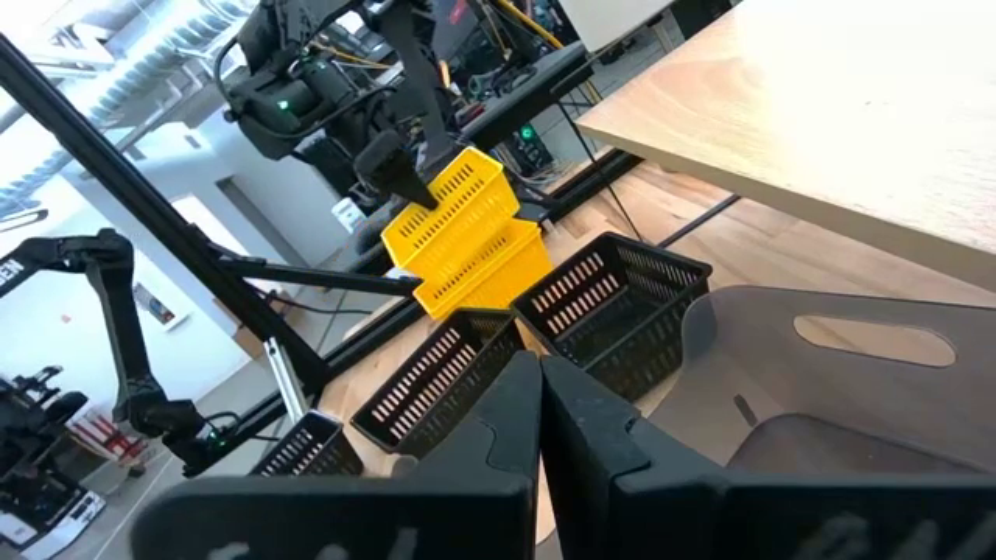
Q1. To get my fingers lined up with the black basket seen at (603, 310), which way and how far do I move sideways?
(a) right 9 centimeters (b) left 9 centimeters
A1. (a)

Q2. Distance the end effector must still advance to draw even with the black basket seen at (603, 310)?
(a) 33 centimeters (b) 59 centimeters
A2. (a)

